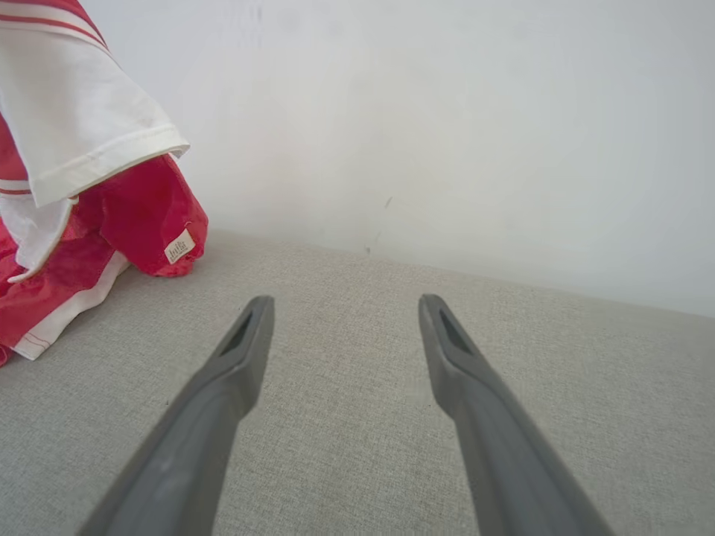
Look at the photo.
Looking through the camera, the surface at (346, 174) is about 54.1 centimeters away.
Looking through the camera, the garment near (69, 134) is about 22.6 centimeters away.
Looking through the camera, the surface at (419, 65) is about 43.5 centimeters away.
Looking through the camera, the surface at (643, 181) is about 42.6 centimeters away.
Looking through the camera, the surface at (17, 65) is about 20.2 centimeters away.
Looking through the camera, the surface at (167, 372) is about 27.0 centimeters away.
